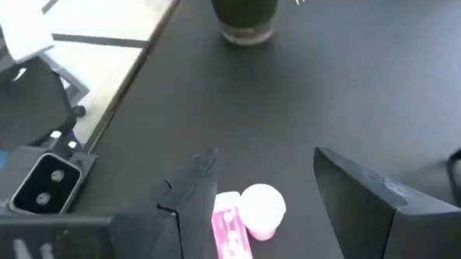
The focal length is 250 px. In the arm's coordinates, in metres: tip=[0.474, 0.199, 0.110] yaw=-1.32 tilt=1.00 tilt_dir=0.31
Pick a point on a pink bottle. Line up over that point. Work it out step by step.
Pink bottle: pixel (229, 228)
Going straight down, the gripper lands at: (274, 227)
Offset right in the picture ≈ -0.032 m
Offset up in the picture ≈ -0.004 m
Picture right, in the arm's axes = (cos(yaw), sin(yaw)) = (cos(-1.32), sin(-1.32)) = (0.248, -0.969)
Picture up, in the arm's axes = (-sin(yaw), cos(yaw)) = (0.969, 0.248)
Move = offset right × picture right + offset up × picture up = -0.032 × (0.248, -0.969) + (-0.004) × (0.969, 0.248) = (-0.012, 0.030) m
Goal = tip + move = (0.474, 0.199) + (-0.012, 0.030) = (0.462, 0.229) m
Length of the move = √((-0.012)² + 0.030²) = 0.032 m
Lined up to begin with (within 0.02 m)? 0.032 ≥ 0.02, so no
